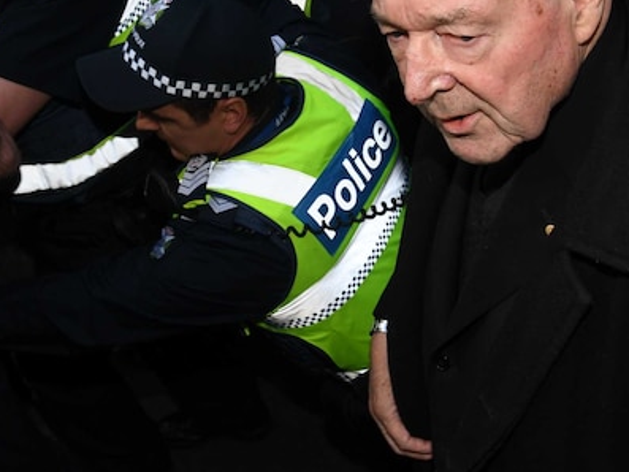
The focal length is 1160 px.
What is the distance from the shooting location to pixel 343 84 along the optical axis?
3131 millimetres

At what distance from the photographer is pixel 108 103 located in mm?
2972

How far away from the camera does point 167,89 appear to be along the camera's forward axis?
9.44ft

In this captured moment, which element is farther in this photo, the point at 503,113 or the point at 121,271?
the point at 121,271

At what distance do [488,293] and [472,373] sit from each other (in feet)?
0.50

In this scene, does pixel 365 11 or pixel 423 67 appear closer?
pixel 423 67

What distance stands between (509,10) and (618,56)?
0.24 metres

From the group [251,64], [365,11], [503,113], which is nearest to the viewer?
[503,113]

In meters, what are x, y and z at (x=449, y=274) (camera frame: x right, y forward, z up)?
(0.25, 2.16, -0.07)

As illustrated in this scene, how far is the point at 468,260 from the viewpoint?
219 centimetres

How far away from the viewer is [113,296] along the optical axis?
9.63 feet

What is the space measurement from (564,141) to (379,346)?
808 millimetres

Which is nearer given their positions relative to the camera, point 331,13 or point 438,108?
point 438,108

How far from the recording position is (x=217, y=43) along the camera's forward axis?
286cm

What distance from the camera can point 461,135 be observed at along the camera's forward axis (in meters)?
1.97

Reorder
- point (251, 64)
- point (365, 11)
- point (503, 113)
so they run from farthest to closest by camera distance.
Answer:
1. point (365, 11)
2. point (251, 64)
3. point (503, 113)

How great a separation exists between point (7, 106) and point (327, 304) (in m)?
1.14

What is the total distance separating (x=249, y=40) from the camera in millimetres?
2895

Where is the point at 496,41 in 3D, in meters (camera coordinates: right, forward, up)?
(0.29, 1.83, 0.31)

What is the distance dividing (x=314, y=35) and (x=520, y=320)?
6.26ft

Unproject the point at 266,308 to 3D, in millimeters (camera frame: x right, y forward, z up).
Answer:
(-119, 2945, -181)

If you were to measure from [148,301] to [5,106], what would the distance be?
85 centimetres

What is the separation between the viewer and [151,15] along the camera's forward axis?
2.98 meters
